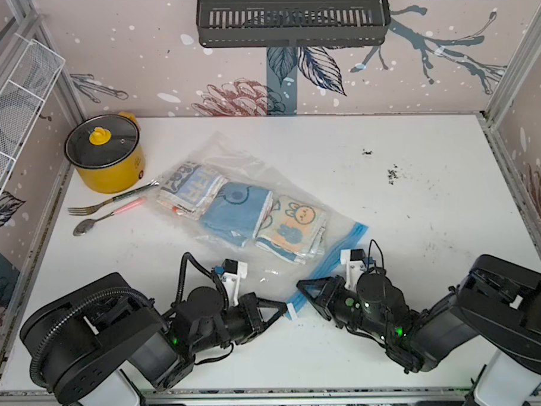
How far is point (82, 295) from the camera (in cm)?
50.3
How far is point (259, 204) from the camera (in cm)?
100.5
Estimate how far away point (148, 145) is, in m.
1.18
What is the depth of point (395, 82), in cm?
119.7
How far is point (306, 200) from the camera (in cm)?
105.7
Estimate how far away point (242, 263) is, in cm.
83.5
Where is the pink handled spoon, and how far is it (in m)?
(84, 226), 1.014 m
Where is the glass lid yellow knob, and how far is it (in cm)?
(94, 141), 100.4 cm
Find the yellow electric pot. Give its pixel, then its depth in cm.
(105, 150), 109.0 cm
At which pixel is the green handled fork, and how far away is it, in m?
(73, 209), 1.034 m
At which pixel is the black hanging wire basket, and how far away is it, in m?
(231, 15), 0.950 m
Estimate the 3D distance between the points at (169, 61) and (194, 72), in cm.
7.5
